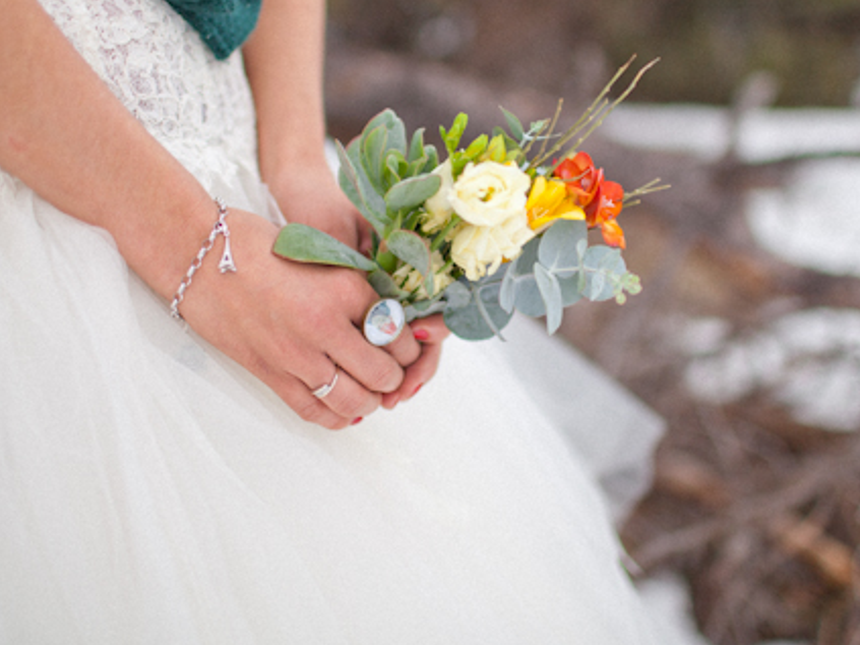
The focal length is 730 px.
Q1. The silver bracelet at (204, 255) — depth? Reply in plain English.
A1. About 37 centimeters from the camera.

